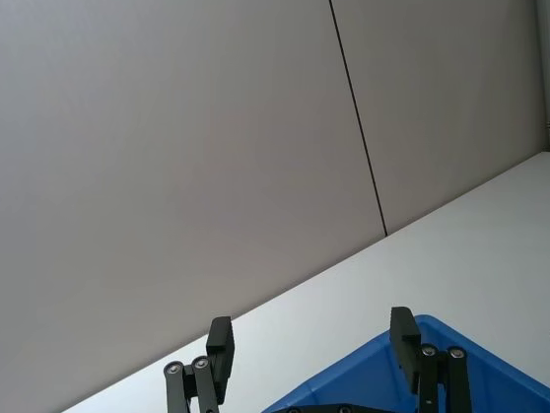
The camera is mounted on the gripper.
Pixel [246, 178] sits 0.538 m from the camera.
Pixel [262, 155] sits 0.541 m from the camera.
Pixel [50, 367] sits 0.467 m from the camera.
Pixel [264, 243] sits 0.573 m from the camera.
